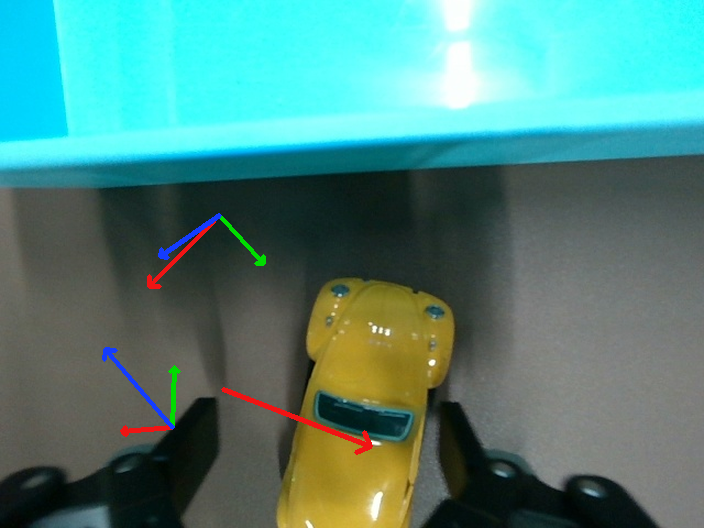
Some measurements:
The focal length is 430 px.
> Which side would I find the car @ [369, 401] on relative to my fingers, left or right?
Right.
